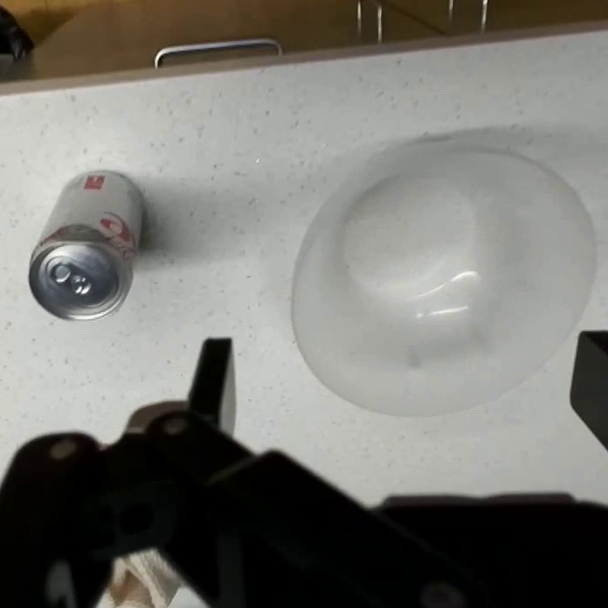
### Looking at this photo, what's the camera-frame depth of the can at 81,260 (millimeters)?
346 millimeters.

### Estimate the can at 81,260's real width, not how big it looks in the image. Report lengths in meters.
0.052 meters.

